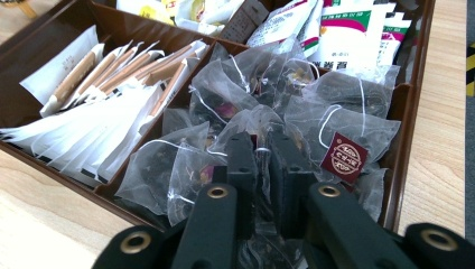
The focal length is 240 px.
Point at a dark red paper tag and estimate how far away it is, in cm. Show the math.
Location: (343, 157)
Edge pixels: (329, 149), (362, 168)
Span in pixels = sqrt((362 - 329)^2 + (168 - 149)^2) = 38 px
Real span ≈ 1.9 cm
Distance = focal length * real span / span in pixels = 240 * 1.9 / 38 = 12.0 cm
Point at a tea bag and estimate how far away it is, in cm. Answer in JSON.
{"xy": [254, 126], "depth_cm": 11.3}
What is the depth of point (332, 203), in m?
0.064
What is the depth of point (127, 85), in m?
0.154
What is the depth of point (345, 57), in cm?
17.2
